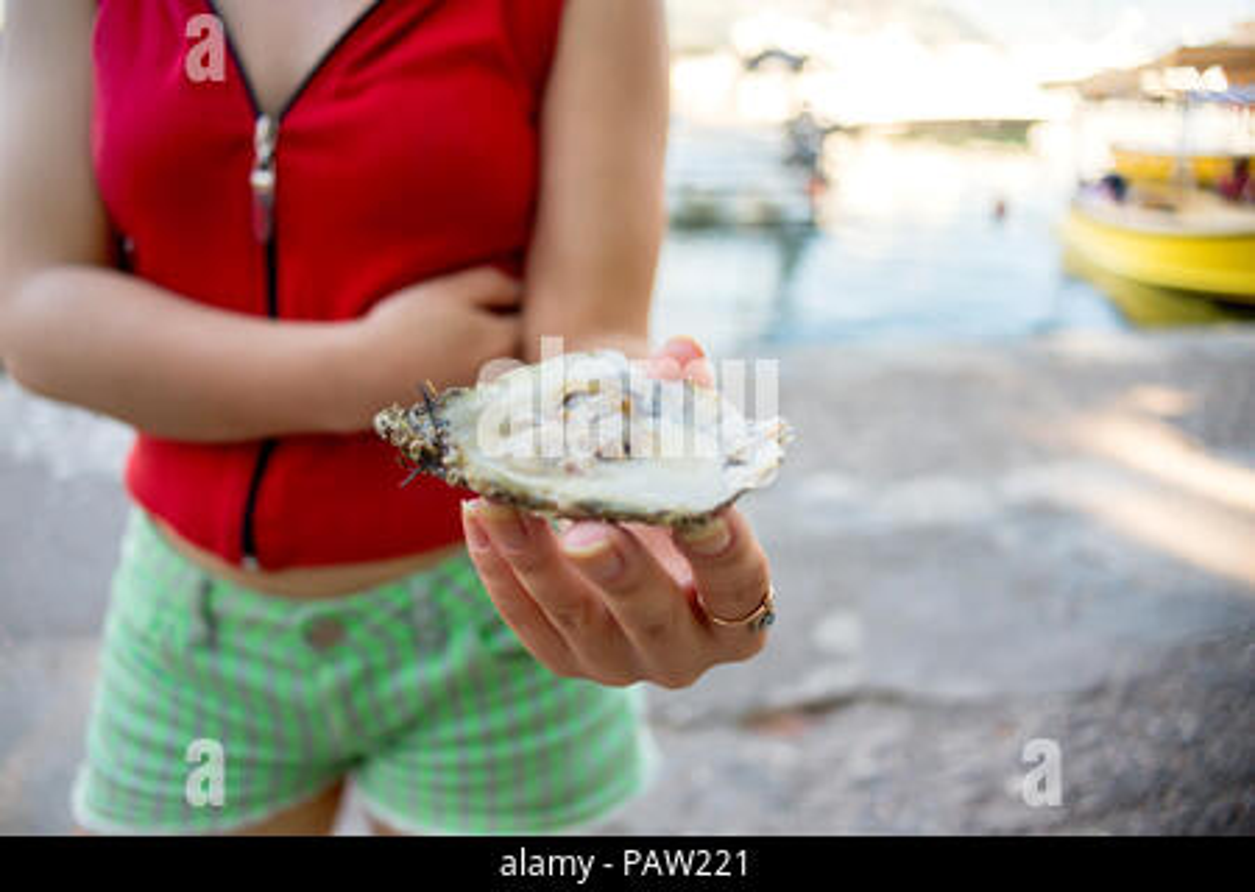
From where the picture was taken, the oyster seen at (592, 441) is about 400 millimetres away.
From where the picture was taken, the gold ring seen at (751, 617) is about 396 millimetres away.
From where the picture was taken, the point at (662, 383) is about 398 millimetres away.
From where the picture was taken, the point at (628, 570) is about 380 millimetres away.
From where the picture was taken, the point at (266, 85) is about 486 millimetres away.
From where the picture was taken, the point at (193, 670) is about 535 millimetres away.
